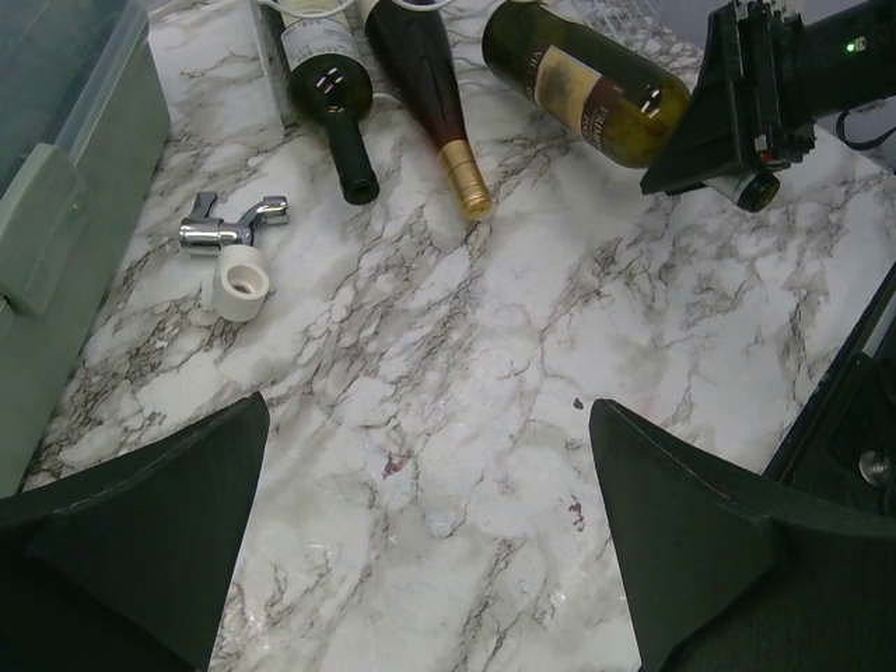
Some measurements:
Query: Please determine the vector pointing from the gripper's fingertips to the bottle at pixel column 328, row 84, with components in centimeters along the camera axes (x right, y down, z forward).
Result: (-9.5, -23.1, 29.9)
